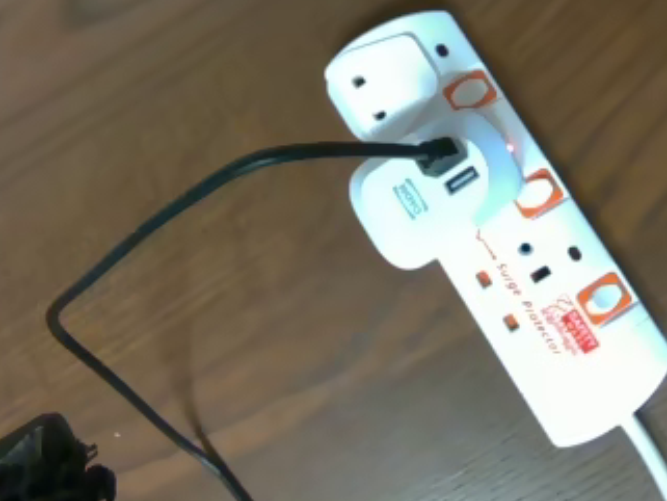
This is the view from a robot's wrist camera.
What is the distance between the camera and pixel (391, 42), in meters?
That's 0.300 meters.
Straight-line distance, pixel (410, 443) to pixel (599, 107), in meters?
That's roughly 0.185 meters.
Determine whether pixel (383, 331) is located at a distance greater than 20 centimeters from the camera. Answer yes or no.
Yes
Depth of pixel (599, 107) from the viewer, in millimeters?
Somewhere near 303 millimeters.
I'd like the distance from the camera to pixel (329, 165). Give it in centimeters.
Roughly 34.1 centimeters.
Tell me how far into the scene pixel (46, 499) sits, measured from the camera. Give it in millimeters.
Around 94 millimeters.
